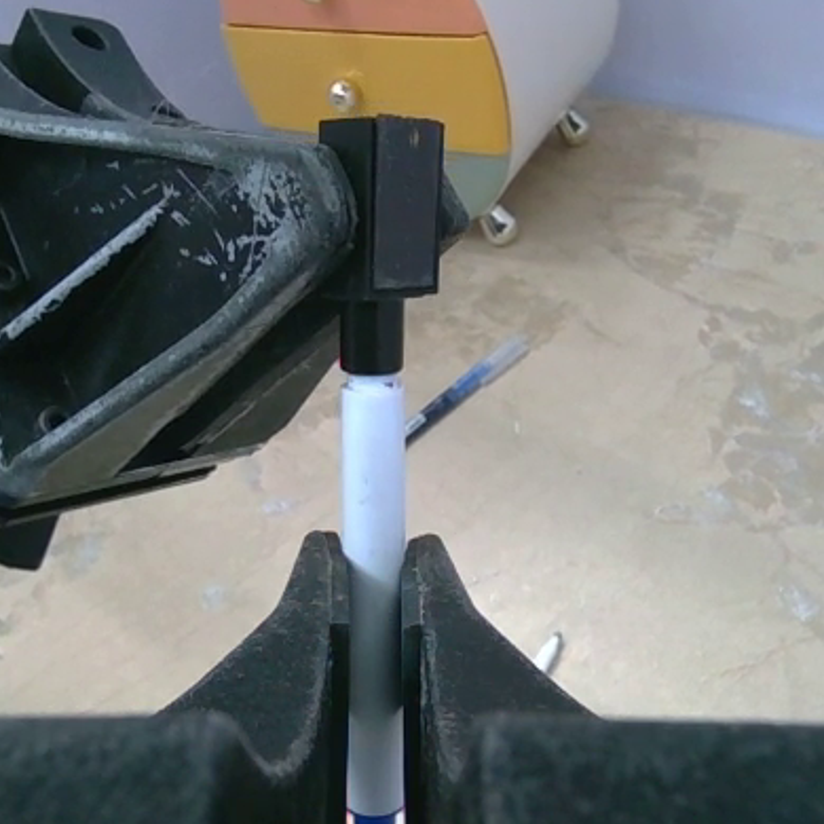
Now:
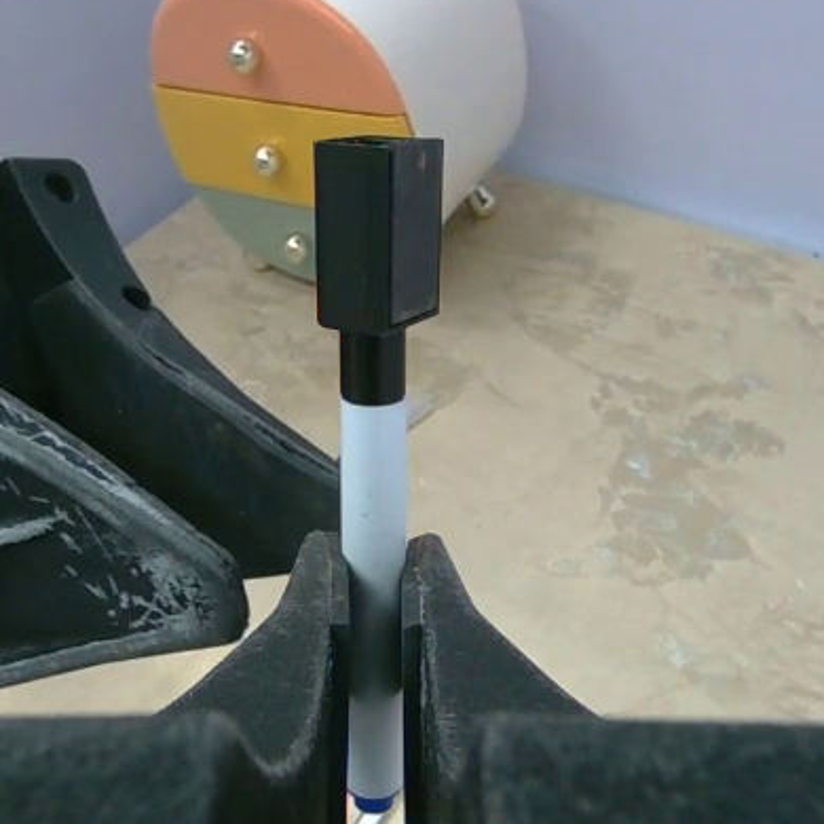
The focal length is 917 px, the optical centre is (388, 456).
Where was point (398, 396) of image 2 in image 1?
moved
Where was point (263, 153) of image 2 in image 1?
[338, 88]
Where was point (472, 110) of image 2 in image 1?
[559, 29]
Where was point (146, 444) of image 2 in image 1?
moved
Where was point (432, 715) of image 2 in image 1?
on the gripper
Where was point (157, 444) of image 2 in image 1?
moved
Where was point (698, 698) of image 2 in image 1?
out of view
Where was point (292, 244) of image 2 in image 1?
hidden
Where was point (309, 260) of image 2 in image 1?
hidden
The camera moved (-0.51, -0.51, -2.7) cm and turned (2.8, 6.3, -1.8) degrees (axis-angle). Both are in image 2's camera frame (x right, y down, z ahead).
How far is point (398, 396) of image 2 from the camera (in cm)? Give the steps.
Match in image 1: it moved, so can't triangulate
Estimated depth ~ 11.9 cm
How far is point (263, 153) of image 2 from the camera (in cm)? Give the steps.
Match in image 1: (338, 88)
Lens distortion: small
With the camera's turn undone = (338, 88) rotated by (-2.8, -6.3, 1.8) degrees = (249, 132)
Shift in y = 132 - 153 = -21 px
Pixels from centre = 132 - 456 = -324 px
Depth = (focal length * move down - pixels from centre * move ahead) / shift = (917 * (-0.51) - (-324) * (-2.7)) / (-21) = (-467.67 - 874.8) / (-21) = -1342.47 / (-21) = 63.9 cm
